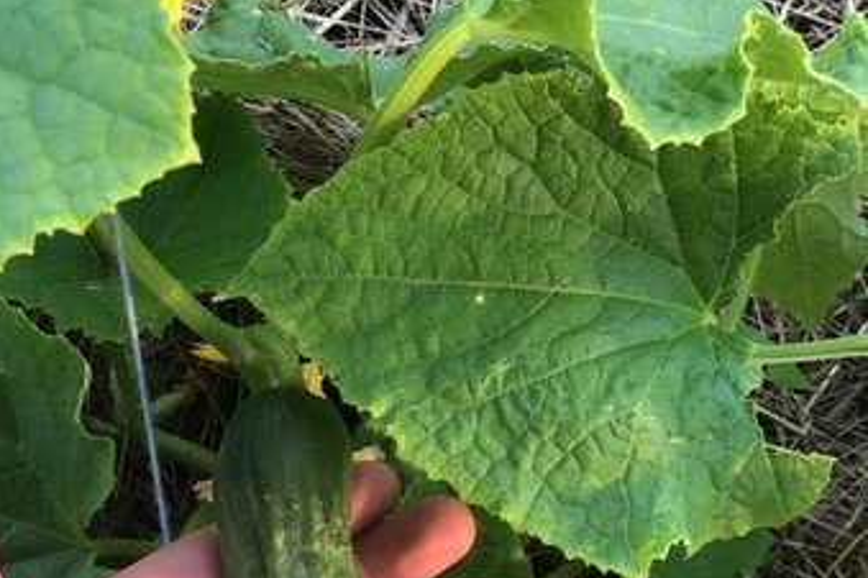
Prompt: Depth of the large green leaf at [541, 320] from the viewer?
Response: 67.9 cm.

Prompt: Any idea how wide the large green leaf at [541, 320] is?
Response: 14.5 cm.

